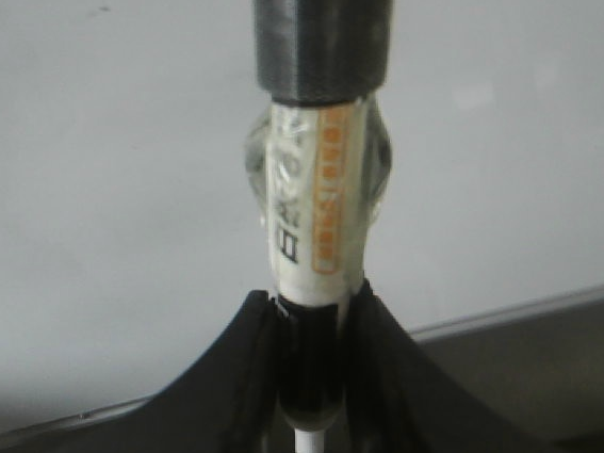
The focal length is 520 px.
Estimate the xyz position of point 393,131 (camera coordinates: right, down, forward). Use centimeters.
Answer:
(4.3, -4.5, 24.6)

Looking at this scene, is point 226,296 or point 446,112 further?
point 226,296

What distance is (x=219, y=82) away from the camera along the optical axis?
21.9 centimetres

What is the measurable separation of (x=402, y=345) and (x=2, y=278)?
26.6cm

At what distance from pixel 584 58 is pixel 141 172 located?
207 millimetres

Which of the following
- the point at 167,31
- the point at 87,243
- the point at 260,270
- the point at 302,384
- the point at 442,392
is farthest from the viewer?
the point at 260,270

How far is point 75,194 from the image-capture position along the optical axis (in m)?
0.25

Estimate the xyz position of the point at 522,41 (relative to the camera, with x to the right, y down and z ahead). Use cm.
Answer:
(9.3, -7.8, 21.8)

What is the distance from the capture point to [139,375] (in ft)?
1.22

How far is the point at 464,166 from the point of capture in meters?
0.27

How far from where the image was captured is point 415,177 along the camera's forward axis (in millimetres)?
267

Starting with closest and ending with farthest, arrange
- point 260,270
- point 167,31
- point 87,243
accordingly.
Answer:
point 167,31 < point 87,243 < point 260,270

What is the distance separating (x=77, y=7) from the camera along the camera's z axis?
0.637 feet

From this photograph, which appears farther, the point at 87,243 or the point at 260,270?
the point at 260,270

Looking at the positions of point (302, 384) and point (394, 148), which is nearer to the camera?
point (302, 384)

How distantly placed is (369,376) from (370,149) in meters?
0.04

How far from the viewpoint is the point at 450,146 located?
255 millimetres

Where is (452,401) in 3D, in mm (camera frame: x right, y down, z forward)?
(22, 26, 77)

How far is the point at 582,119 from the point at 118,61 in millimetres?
213

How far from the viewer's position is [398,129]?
24.5 centimetres

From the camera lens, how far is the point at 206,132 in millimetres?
236

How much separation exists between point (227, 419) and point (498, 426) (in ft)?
0.12

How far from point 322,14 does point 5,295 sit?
290mm
